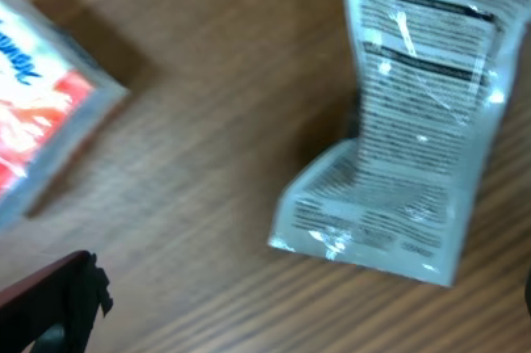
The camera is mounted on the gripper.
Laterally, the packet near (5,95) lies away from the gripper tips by 9 cm to the left.
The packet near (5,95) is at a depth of 13 cm.
